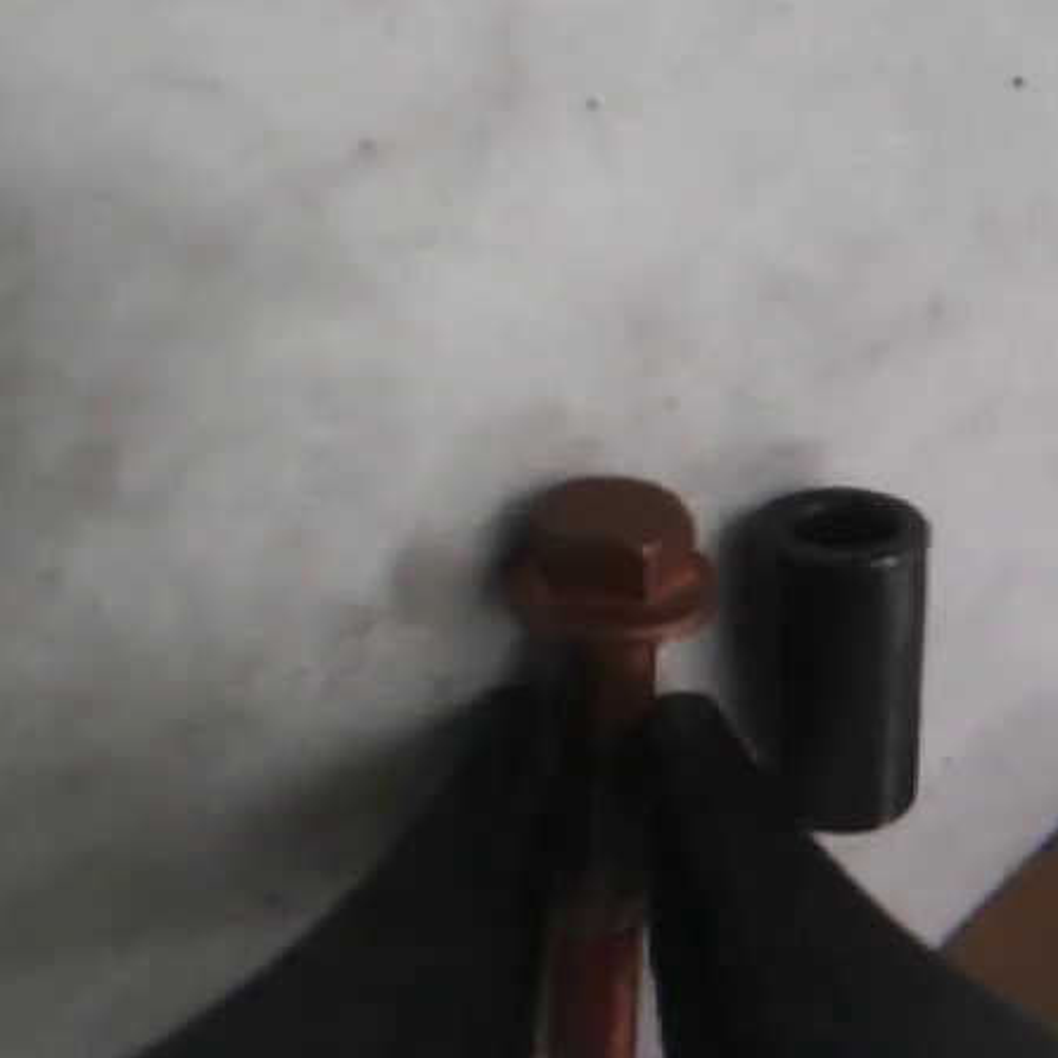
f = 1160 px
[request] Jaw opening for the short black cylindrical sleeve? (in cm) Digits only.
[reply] 1.6
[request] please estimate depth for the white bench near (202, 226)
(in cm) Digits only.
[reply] 8.6
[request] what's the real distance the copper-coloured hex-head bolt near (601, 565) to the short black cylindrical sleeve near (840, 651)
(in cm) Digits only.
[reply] 2.5
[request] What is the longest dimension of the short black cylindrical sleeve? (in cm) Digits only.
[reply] 3.4
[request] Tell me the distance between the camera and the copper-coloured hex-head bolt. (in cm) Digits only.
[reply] 10.0
